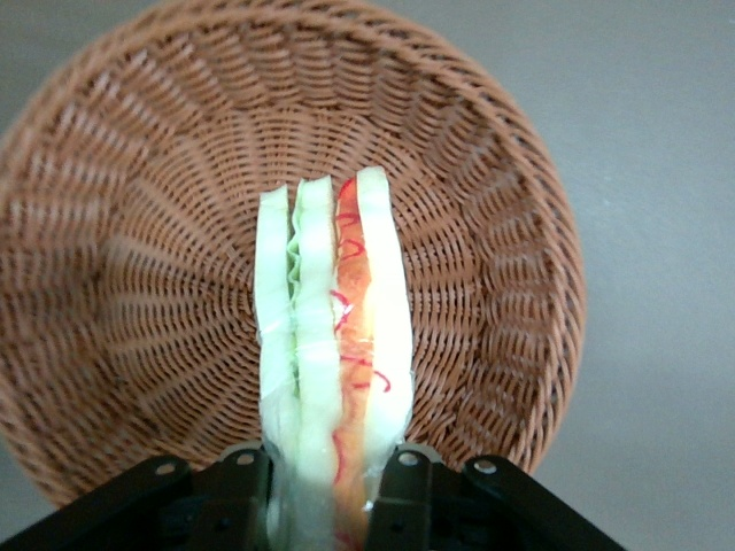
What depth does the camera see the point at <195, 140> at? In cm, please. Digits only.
24.1
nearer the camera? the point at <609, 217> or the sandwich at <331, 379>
sandwich at <331, 379>
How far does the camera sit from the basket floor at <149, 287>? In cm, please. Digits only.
24.8
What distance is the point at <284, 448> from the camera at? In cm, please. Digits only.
11.5
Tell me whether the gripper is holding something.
Yes, the gripper is holding something.
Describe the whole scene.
A round, woven brown basket sits on a plain grey surface, seen from above. In front of it, two black gripper fingers hold a sandwich in clear wrapping. The sandwich has pale bread slices with a leafy green layer and an orange layer streaked with red.
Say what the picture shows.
A black gripper holds a wrapped sandwich with white bread and green and orange fillings over a round brown wicker basket.
